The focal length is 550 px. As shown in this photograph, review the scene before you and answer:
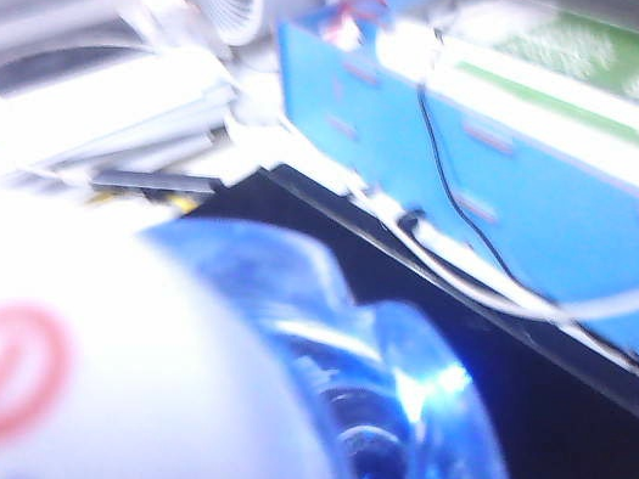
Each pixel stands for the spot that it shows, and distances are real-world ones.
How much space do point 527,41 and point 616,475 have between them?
31.9 cm

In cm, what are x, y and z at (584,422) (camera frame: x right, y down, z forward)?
(15.0, 10.3, 30.5)

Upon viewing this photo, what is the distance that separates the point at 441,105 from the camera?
0.403 metres

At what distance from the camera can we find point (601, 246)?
340 mm

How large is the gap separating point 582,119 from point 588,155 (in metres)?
0.030

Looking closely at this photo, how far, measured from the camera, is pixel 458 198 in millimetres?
426

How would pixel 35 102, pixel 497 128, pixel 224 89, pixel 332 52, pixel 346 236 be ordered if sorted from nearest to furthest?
pixel 497 128 < pixel 346 236 < pixel 332 52 < pixel 35 102 < pixel 224 89

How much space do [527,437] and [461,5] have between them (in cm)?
37.5

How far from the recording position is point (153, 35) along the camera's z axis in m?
0.666

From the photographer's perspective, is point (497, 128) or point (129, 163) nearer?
point (497, 128)

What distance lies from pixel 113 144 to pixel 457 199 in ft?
1.178

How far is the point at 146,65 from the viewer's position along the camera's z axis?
2.090 ft

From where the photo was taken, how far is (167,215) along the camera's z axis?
1.613 feet

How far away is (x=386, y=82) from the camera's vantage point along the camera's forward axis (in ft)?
1.438

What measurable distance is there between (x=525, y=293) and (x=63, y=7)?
641 mm

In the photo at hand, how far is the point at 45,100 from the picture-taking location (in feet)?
1.931

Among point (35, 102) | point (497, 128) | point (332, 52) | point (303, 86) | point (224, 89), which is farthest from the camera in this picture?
point (224, 89)

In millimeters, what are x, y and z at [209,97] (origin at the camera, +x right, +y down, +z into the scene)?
(-123, -159, 635)

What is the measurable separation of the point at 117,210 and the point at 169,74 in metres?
0.203

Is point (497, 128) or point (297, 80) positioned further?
point (297, 80)

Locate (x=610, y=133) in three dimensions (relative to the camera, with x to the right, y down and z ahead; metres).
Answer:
(0.181, -0.066, 0.340)

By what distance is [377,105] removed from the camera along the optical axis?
0.457 m

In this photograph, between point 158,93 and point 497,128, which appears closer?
point 497,128
